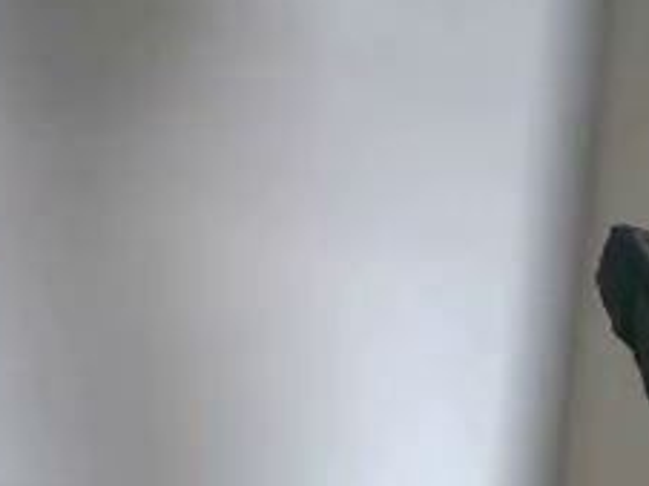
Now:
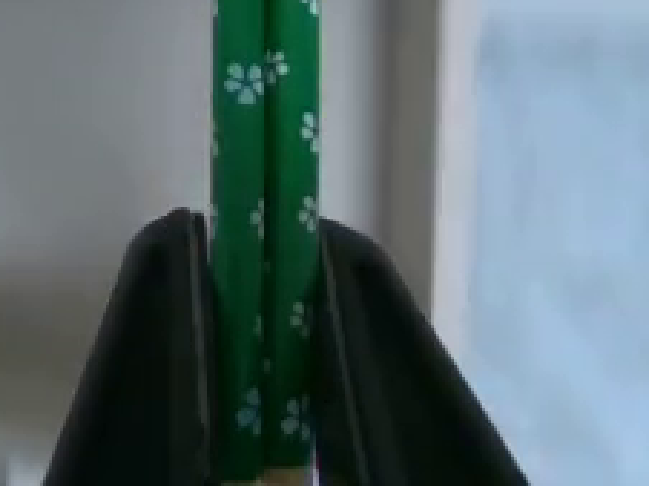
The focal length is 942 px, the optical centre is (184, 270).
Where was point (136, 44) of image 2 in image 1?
[179, 260]
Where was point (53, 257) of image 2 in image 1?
out of view
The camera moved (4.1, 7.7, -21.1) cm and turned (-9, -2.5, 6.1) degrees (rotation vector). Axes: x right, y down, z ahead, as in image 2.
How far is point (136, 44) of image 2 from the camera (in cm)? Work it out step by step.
Match in image 1: (179, 260)
Lens distortion: small
Without the rotation = (179, 260) rotated by (9, 2.5, -6.1) degrees = (211, 109)
Shift in x = 211 - 136 = 75 px
Pixels from centre = 211 - 184 = 27 px
Depth = (focal length * move right - pixels from centre * move ahead) / shift = (942 * 4.1 - 27 * (-21.1)) / 75 = (3862.2 - (-569.7)) / 75 = 4431.9 / 75 = 59.1 cm
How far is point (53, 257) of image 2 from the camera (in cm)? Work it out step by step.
Match in image 1: out of view, so can't triangulate
Estimated depth ~ 62.5 cm
